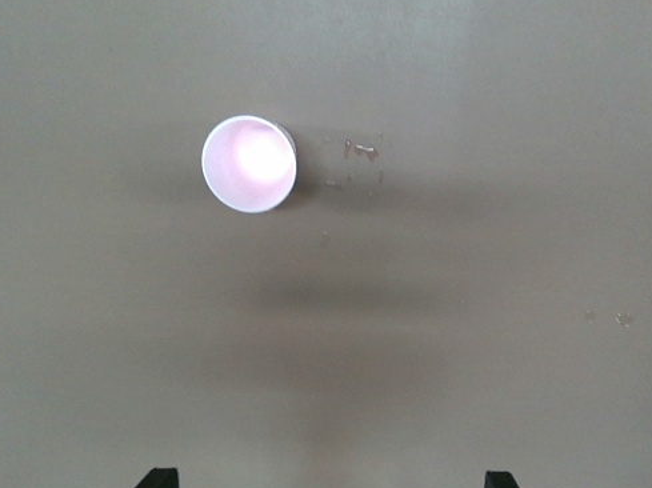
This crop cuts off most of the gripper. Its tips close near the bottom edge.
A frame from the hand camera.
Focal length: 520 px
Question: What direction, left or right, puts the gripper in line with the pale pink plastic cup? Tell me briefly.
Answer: Left!

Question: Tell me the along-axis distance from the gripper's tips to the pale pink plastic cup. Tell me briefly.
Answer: Roughly 33.4 cm.

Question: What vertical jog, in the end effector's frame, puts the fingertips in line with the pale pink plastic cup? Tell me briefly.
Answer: 16.1 cm up in the wrist view.

